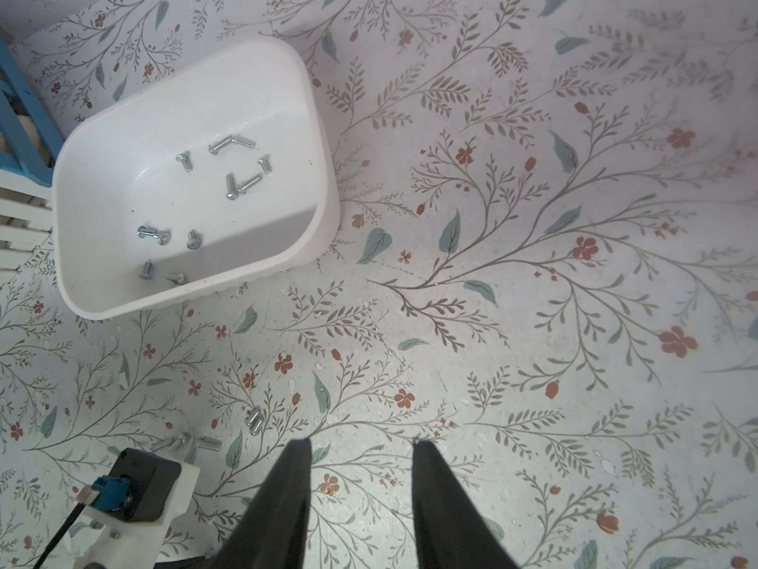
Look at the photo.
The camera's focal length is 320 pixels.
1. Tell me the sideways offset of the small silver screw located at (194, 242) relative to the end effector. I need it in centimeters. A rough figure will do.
16 cm left.
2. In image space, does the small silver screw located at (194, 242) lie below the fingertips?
No.
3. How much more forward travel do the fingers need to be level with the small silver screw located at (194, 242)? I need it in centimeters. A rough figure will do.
Roughly 22 cm.
